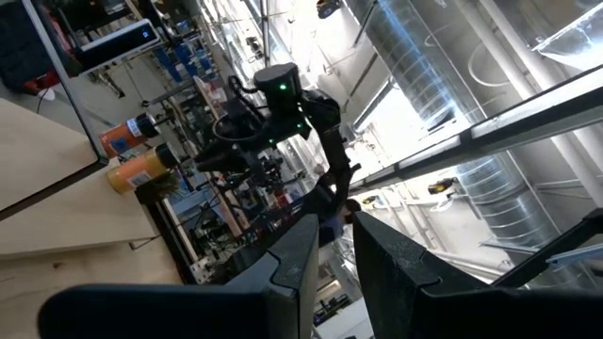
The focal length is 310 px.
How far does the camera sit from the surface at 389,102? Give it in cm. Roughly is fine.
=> 294 centimeters, roughly.
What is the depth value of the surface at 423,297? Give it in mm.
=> It's about 54 millimeters away.
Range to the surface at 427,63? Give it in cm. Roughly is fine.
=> Roughly 204 centimeters.
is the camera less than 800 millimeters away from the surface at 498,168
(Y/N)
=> N
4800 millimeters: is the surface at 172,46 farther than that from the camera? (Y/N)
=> N
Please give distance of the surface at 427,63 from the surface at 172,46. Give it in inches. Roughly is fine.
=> Around 123 inches, point to point.
